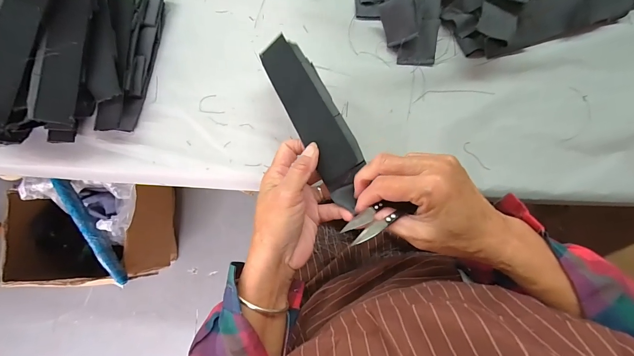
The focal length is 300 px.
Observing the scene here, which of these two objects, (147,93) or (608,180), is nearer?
(608,180)

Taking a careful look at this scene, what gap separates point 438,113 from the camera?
1.258ft

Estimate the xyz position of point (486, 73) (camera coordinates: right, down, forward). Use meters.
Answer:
(0.213, -0.131, 0.382)

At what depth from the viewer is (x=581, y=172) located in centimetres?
35.7

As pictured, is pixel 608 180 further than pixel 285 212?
Yes

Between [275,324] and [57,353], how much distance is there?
1.406 meters

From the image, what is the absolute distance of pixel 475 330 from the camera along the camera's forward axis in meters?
0.178

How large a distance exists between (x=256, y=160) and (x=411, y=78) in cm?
22.3

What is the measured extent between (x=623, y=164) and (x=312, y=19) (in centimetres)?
41.9

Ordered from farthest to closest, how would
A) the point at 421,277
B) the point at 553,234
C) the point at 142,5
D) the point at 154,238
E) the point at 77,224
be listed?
the point at 154,238 → the point at 77,224 → the point at 553,234 → the point at 142,5 → the point at 421,277

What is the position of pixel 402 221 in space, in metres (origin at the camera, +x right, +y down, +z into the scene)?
(0.071, 0.036, 0.252)

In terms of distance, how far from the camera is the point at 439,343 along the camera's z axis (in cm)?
18.7

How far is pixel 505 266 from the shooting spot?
0.794 ft

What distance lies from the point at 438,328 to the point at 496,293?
84 mm

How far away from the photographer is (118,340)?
117.3 cm

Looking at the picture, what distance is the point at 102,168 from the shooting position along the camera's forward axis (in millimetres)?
428

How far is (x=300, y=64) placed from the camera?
1.070ft

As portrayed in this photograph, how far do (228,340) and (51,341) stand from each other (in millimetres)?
1378

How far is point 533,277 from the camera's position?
0.776ft

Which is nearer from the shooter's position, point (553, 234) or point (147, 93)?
point (147, 93)

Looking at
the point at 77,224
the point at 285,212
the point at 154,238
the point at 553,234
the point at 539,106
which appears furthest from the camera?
the point at 154,238

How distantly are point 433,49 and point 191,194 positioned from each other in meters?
1.050

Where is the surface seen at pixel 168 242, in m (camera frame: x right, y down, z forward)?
(-0.516, 0.223, 1.060)
